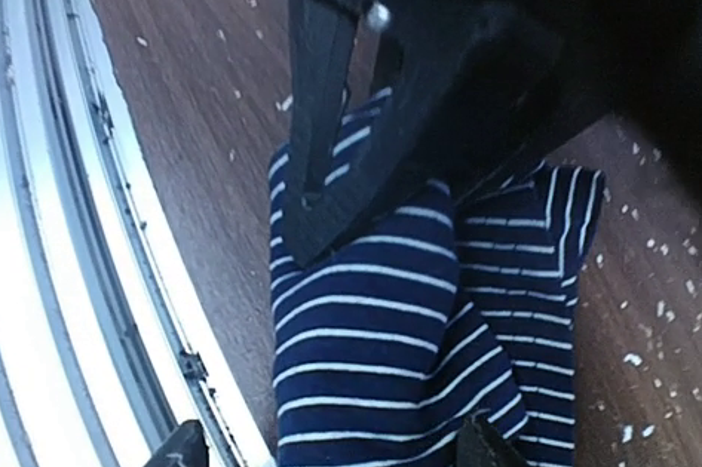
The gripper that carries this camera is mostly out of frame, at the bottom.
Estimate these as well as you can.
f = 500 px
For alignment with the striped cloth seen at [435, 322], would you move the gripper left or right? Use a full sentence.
To grasp the striped cloth seen at [435, 322], the jaws have to slide right.

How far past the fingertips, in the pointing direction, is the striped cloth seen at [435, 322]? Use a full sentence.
The forward distance from the fingertips along the gripper's axis to the striped cloth seen at [435, 322] is 16 mm.

